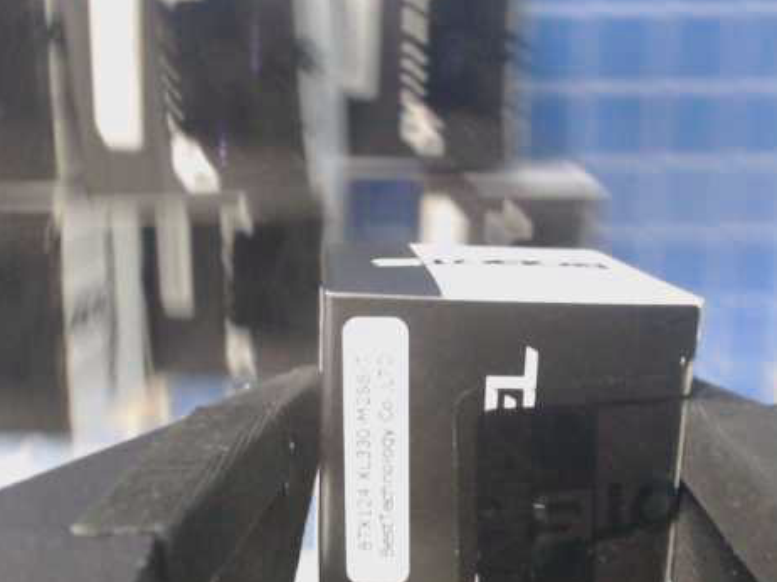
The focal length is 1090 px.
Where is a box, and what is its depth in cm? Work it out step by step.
Location: (508, 382)
Opposite edges: (322, 477), (676, 477)
Span in the image = 676 - 322 = 354 px
Actual span: about 4.5 cm
Depth = focal length * actual span / span in the image = 1090 * 4.5 / 354 = 13.9 cm
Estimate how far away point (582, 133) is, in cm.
33.9
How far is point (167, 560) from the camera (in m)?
0.100
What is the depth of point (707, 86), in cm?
33.5
